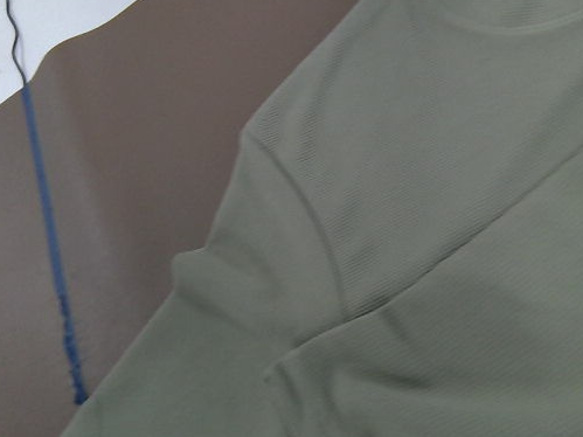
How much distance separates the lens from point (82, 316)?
380mm

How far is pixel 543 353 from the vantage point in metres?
0.247

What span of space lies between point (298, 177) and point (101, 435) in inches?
8.11

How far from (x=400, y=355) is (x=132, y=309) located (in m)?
0.184

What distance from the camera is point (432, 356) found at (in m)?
0.269

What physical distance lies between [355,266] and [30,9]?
23.84 inches

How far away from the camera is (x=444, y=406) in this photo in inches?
10.27

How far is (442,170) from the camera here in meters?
0.293

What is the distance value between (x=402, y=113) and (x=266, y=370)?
167 millimetres

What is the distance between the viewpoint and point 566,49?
28.0 cm

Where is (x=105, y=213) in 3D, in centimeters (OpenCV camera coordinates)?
(-13.4, -0.4, 39.5)

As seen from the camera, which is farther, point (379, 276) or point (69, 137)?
point (69, 137)

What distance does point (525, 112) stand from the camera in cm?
28.1

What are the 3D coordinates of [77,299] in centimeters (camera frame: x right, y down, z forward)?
(-15.1, 5.8, 38.6)

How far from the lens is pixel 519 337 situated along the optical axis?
25.3 centimetres

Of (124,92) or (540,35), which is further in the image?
(124,92)

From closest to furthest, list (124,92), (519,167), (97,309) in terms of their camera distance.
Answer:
(519,167)
(97,309)
(124,92)

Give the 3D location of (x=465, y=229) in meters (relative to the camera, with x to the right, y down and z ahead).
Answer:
(0.091, 0.006, 0.279)

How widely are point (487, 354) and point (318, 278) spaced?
0.327 feet

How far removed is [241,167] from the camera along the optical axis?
1.161ft

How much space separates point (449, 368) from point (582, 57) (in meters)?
0.173

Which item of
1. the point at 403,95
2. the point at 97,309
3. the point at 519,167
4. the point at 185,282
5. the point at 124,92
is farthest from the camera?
the point at 124,92
